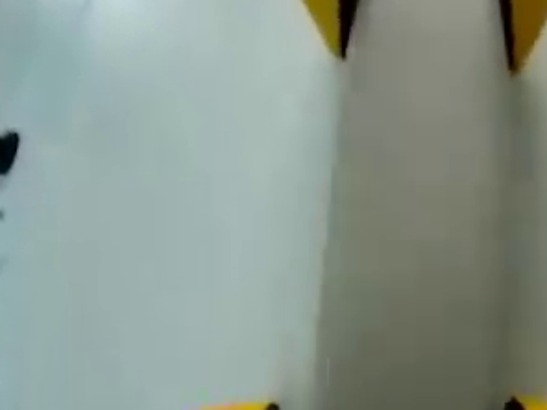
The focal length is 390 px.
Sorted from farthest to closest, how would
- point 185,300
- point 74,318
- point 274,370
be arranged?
point 74,318 → point 185,300 → point 274,370

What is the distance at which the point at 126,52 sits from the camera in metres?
0.235

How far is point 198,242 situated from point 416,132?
0.100 meters

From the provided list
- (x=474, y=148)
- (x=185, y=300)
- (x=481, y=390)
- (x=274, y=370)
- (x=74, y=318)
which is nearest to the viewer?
(x=481, y=390)

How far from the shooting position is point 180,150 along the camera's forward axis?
18.3cm

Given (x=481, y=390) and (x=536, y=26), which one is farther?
(x=536, y=26)

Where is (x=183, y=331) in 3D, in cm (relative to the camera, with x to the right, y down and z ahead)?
(-4.0, 5.1, 15.5)

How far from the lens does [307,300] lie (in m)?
0.136

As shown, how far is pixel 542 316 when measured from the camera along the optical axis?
10.0 cm

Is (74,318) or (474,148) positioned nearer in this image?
(474,148)

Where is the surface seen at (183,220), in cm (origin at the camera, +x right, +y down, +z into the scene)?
(-4.1, 0.6, 17.0)

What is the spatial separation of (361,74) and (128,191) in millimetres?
130

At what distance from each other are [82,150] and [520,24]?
0.785 ft

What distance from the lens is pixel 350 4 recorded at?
0.450 ft

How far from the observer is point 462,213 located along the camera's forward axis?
0.095 m

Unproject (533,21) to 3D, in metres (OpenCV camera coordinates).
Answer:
(0.086, -0.070, 0.104)

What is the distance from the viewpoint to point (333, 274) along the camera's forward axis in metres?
0.105

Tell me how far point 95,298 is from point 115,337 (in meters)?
0.025

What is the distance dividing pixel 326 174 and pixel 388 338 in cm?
7.3

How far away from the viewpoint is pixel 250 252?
5.96 inches

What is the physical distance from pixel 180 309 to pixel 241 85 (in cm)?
10.4

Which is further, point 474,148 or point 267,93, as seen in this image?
point 267,93

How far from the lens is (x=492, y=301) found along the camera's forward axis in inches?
3.43
